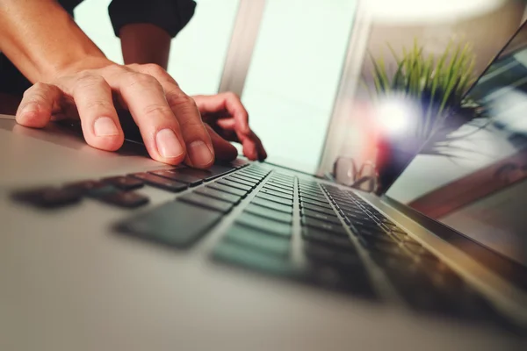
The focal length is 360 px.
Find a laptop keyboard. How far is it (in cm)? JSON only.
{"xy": [281, 232], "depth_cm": 9.1}
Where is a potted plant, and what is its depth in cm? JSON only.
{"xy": [424, 97], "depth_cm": 45.1}
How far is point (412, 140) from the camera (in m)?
0.440
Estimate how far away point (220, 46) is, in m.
0.644
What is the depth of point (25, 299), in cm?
5.0
